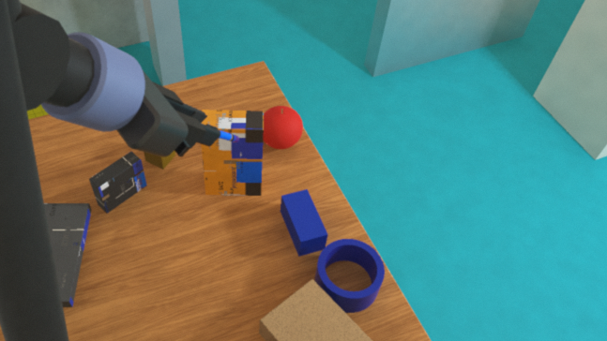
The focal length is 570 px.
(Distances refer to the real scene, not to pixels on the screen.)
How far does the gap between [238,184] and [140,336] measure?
11.05 inches

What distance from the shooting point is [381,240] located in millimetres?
1763

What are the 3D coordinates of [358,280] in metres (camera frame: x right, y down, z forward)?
(0.083, 0.167, 0.881)

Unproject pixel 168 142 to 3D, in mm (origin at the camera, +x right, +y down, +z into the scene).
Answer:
(-115, -24, 482)

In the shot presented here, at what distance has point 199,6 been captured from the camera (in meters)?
2.413

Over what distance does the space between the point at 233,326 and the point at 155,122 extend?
1.472 feet

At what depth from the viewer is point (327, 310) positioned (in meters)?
0.796

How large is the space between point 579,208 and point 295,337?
1.445 m

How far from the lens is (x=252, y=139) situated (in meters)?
0.848

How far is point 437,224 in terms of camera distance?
71.52 inches

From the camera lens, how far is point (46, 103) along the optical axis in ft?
1.401

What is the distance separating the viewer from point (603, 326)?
5.415 ft

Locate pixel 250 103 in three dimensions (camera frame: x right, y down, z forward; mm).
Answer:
(-101, -129, 1095)

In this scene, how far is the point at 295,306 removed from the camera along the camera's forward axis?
795 millimetres

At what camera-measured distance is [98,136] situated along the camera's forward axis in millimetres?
1015
